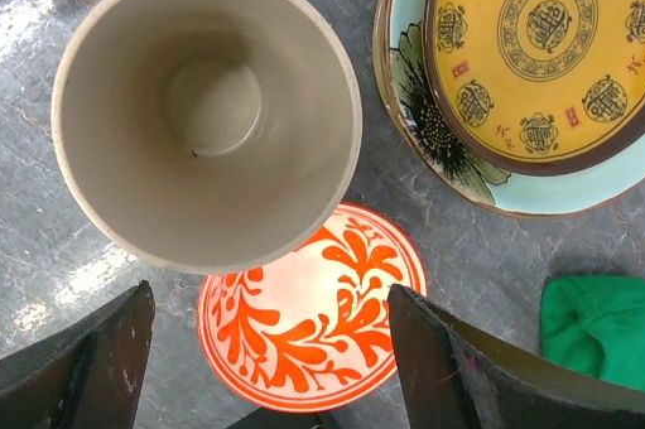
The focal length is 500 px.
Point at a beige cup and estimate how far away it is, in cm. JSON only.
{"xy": [207, 96], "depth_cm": 25.8}
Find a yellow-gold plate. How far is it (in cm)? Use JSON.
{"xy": [552, 20], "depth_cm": 24.7}
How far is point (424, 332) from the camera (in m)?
0.114
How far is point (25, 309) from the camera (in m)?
0.281
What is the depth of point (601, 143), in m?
0.262
